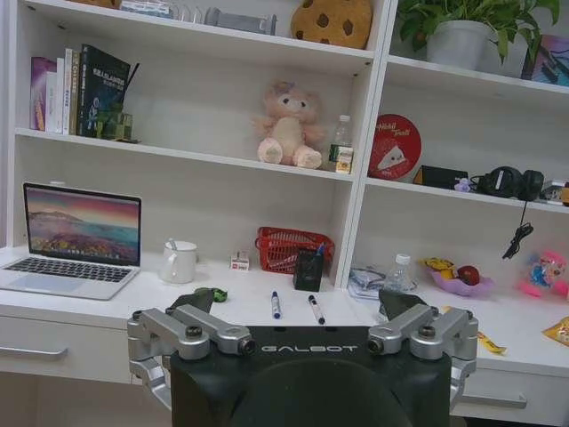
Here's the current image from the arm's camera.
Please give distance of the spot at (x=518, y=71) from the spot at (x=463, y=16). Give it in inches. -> 14.4
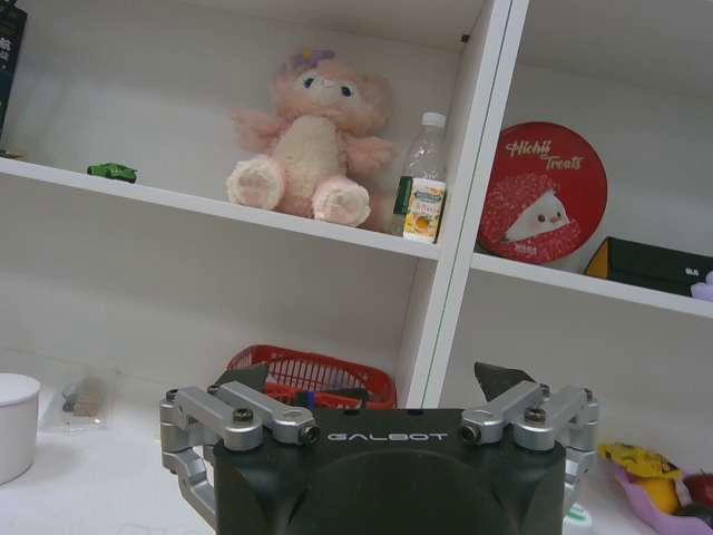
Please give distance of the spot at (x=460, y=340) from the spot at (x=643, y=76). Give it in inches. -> 20.0
